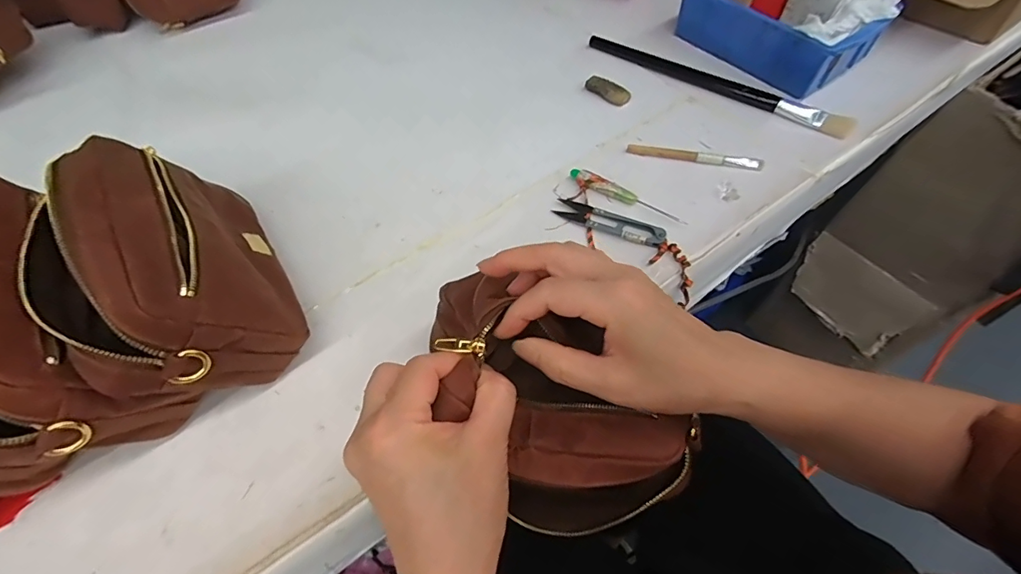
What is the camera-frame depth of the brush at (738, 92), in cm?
51.8
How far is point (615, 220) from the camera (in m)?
0.41
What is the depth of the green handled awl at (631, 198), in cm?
43.4
